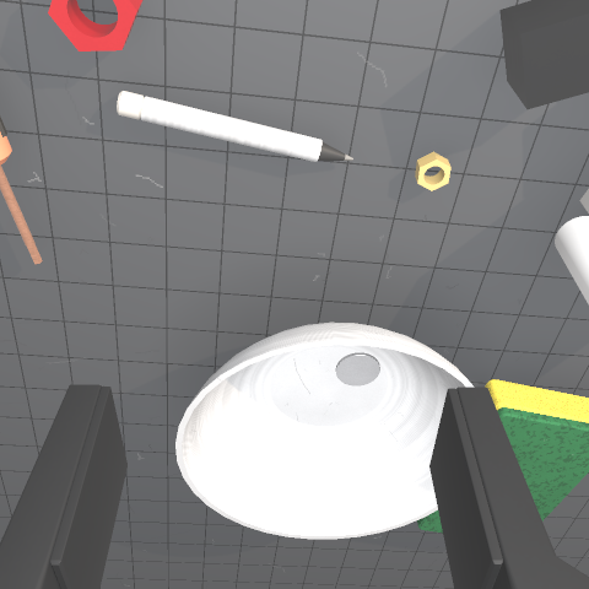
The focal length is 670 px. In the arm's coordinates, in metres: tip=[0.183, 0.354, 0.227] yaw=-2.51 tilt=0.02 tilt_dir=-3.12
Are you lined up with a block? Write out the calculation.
Block: pixel (563, 48)
Going straight down, the gripper lands at: (275, 66)
Gap right in the picture: about 0.095 m
Gap up in the picture: about 0.017 m
Picture right, in the arm's axes = (cos(yaw), sin(yaw)) = (cos(-2.51), sin(-2.51)) = (-0.807, -0.590)
Picture up, in the arm's axes = (-sin(yaw), cos(yaw)) = (0.590, -0.807)
Move = gap right * picture right + gap up * picture up = 0.095 * (-0.807, -0.590) + 0.017 * (0.590, -0.807) = (-0.067, -0.070) m
Target = tip + move = (0.183, 0.354) + (-0.067, -0.070) = (0.116, 0.284) m
Length of the move = sqrt((-0.067)^2 + (-0.070)^2) = 0.097 m
Lined up (within 0.02 m)? 0.097 >= 0.02, so no
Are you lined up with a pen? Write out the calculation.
Pen: pixel (226, 128)
Going straight down, the gripper lands at: (275, 66)
Gap right in the picture: about -0.019 m
Gap up in the picture: about -0.021 m
Picture right, in the arm's axes = (cos(yaw), sin(yaw)) = (cos(-2.51), sin(-2.51)) = (-0.807, -0.590)
Picture up, in the arm's axes = (-sin(yaw), cos(yaw)) = (0.590, -0.807)
Move = gap right * picture right + gap up * picture up = -0.019 * (-0.807, -0.590) + (-0.021) * (0.590, -0.807) = (0.003, 0.028) m
Target = tip + move = (0.183, 0.354) + (0.003, 0.028) = (0.186, 0.382) m
Length of the move = sqrt(0.003^2 + 0.028^2) = 0.028 m
Lined up (within 0.02 m)? 0.028 >= 0.02, so no
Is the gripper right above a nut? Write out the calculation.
Nut: pixel (93, 31)
Going straight down, the gripper lands at: (275, 66)
Gap right in the picture: about -0.064 m
Gap up in the picture: about 0.014 m
Picture right, in the arm's axes = (cos(yaw), sin(yaw)) = (cos(-2.51), sin(-2.51)) = (-0.807, -0.590)
Picture up, in the arm's axes = (-sin(yaw), cos(yaw)) = (0.590, -0.807)
Move = gap right * picture right + gap up * picture up = -0.064 * (-0.807, -0.590) + 0.014 * (0.590, -0.807) = (0.060, 0.026) m
Target = tip + move = (0.183, 0.354) + (0.060, 0.026) = (0.243, 0.380) m
Length of the move = sqrt(0.060^2 + 0.026^2) = 0.065 m
Lined up (within 0.02 m)? 0.065 >= 0.02, so no
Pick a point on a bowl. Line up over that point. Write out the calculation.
Bowl: pixel (318, 433)
Going straight down, the gripper lands at: (275, 66)
Gap right in the picture: about 0.024 m
Gap up in the picture: about -0.209 m
Picture right, in the arm's axes = (cos(yaw), sin(yaw)) = (cos(-2.51), sin(-2.51)) = (-0.807, -0.590)
Picture up, in the arm's axes = (-sin(yaw), cos(yaw)) = (0.590, -0.807)
Move = gap right * picture right + gap up * picture up = 0.024 * (-0.807, -0.590) + (-0.209) * (0.590, -0.807) = (-0.143, 0.155) m
Target = tip + move = (0.183, 0.354) + (-0.143, 0.155) = (0.040, 0.509) m
Length of the move = sqrt((-0.143)^2 + 0.155^2) = 0.211 m
Lined up before moving (within 0.02 m)? 0.211 >= 0.02, so no
